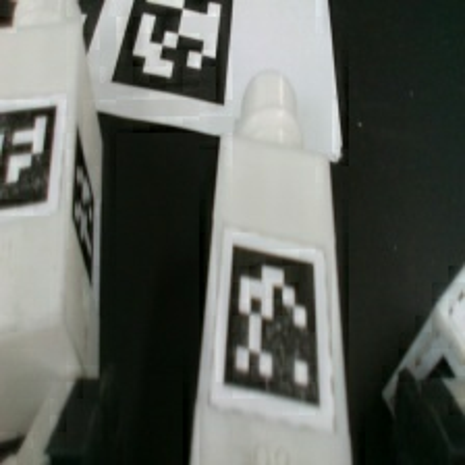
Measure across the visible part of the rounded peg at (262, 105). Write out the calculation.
Physical span ≈ 1.6 cm
Opposite edges: (244, 102), (295, 112)
Span in the image = sqrt((295 - 244)^2 + (112 - 102)^2) = 52 px
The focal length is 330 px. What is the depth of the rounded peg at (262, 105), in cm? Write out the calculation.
Distance from the camera = focal length * physical span / span in the image = 330 * 1.6 / 52 = 10.2 cm
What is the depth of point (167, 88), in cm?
14.0
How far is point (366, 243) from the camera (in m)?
0.120
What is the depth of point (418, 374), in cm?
8.0
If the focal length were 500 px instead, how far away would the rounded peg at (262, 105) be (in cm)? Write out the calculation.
Distance from the camera = focal length * physical span / span in the image = 500 * 1.6 / 52 = 15.4 cm
